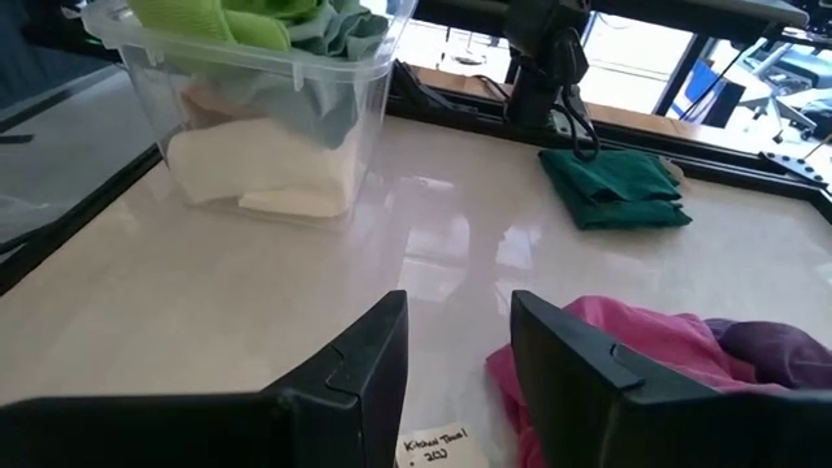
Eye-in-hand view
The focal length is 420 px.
1. How far does the arm still need to advance before the fingertips are even with the white cloth seen at x=265, y=169? Reply in plain English.
Approximately 222 millimeters.
2. How far does the arm still need to advance before the fingertips are even with the small white tag seen at x=433, y=446? Reply in plain English.
Approximately 83 millimeters.
3. Should the gripper go up or down in the onboard camera view so it's aimed squarely at the small white tag seen at x=433, y=446? Reply in plain English.
Shift down, then it points at the small white tag seen at x=433, y=446.
4. what sideways move puts the gripper in line with the small white tag seen at x=433, y=446? Reply in plain English.
It's 5 millimeters to the left.
